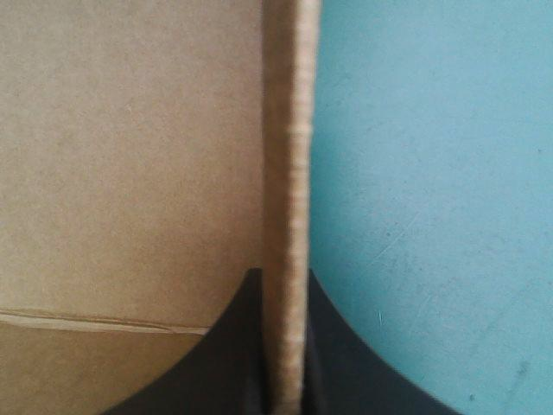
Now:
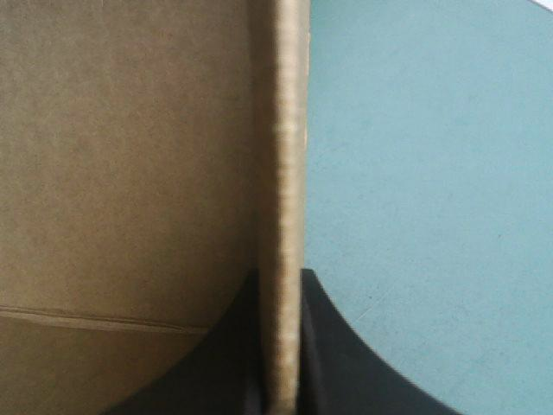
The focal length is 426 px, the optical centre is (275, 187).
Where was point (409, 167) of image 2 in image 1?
[417, 89]
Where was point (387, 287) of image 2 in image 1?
[401, 222]
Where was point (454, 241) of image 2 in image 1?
[477, 164]
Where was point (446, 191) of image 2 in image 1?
[463, 110]
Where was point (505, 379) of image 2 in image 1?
[548, 310]
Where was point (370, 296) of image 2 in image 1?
[382, 234]
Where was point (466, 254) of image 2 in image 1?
[491, 177]
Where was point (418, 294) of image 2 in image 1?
[437, 226]
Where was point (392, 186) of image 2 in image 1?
[399, 113]
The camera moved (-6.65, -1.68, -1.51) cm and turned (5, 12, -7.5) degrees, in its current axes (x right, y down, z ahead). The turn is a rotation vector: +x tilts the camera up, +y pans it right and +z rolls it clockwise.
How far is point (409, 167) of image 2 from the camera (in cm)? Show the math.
In image 1: (417, 89)
Lens distortion: small
Without the rotation = (417, 89) rotated by (-5, -12, 7.5) degrees = (330, 144)
Disparity in x = 330 - 409 = -79 px
Pixels from centre = 330 - 275 = 55 px
Depth = (focal length × move right - pixels from centre × move ahead) / disparity = (426 × (-6.65) - 55 × (-1.51)) / (-79) = (-2832.9 - (-83.05)) / (-79) = -2749.85 / (-79) = 34.8 cm
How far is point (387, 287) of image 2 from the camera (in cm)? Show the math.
In image 1: (401, 222)
Lens distortion: small
Without the rotation = (401, 222) rotated by (-5, -12, 7.5) degrees = (302, 268)
Disparity in x = 302 - 387 = -85 px
Pixels from centre = 302 - 275 = 27 px
Depth = (focal length × move right - pixels from centre × move ahead) / disparity = (426 × (-6.65) - 27 × (-1.51)) / (-85) = (-2832.9 - (-40.77)) / (-85) = -2792.13 / (-85) = 32.8 cm
